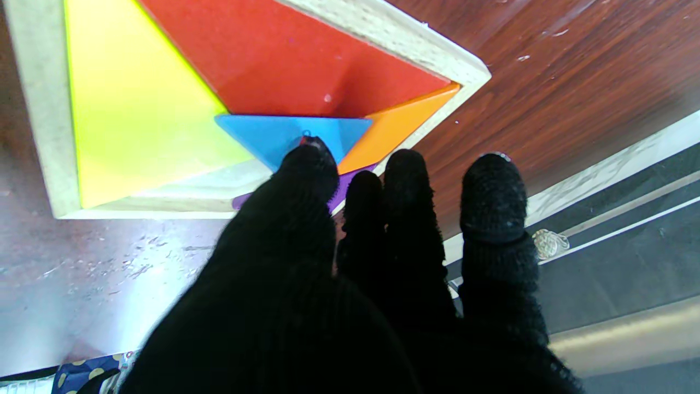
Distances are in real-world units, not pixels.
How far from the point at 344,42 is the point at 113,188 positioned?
4.73 inches

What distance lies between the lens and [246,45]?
92mm

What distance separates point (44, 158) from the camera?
0.112 meters

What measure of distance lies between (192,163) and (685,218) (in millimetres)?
467

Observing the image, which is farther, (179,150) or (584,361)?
(584,361)

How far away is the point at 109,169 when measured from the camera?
12.2cm

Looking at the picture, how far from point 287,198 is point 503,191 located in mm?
66

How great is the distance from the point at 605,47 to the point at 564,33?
3.9cm

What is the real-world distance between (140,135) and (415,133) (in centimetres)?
12.9

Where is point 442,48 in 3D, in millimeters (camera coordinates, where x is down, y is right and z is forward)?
(-59, 37, 122)

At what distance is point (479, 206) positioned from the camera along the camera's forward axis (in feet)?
0.318

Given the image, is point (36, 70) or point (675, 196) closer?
point (36, 70)

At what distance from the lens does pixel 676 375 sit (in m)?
0.318

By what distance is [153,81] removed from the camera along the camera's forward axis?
9.4 cm

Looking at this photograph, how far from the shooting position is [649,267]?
33.5 centimetres

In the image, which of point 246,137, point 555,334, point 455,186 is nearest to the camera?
point 246,137

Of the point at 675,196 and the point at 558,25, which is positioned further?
the point at 675,196

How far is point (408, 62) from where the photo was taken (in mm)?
120

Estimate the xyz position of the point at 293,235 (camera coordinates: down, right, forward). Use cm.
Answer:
(1.0, -1.5, 7.4)

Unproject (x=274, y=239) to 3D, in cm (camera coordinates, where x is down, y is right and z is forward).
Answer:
(1.1, -1.9, 7.2)

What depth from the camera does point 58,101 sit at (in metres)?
0.092

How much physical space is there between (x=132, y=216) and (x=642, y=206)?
0.491 m

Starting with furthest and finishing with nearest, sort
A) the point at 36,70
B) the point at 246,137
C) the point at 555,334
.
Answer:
1. the point at 555,334
2. the point at 246,137
3. the point at 36,70
